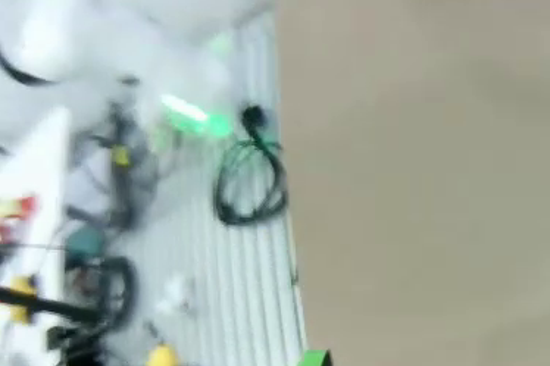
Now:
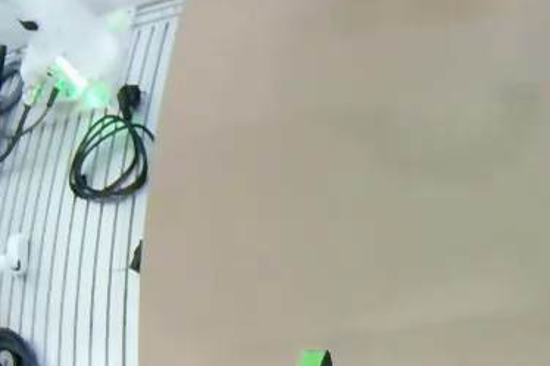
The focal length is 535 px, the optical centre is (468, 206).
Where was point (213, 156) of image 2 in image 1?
[343, 165]
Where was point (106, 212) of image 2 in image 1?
[260, 234]
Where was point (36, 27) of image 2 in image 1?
[136, 81]
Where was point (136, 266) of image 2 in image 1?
[297, 282]
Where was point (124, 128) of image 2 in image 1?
[257, 149]
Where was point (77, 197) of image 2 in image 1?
[228, 226]
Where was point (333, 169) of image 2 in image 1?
[465, 151]
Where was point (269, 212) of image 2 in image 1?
[411, 210]
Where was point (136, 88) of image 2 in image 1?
[257, 108]
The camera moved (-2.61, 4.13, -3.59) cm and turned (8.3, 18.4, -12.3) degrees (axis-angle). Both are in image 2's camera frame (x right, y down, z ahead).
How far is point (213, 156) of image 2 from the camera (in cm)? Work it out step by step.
Match in image 1: (343, 165)
Lens distortion: too large to triangulate
Estimated depth ≈ 54.3 cm
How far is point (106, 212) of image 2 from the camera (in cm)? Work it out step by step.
Match in image 1: (260, 234)
Lens distortion: too large to triangulate
Estimated depth ≈ 65.9 cm
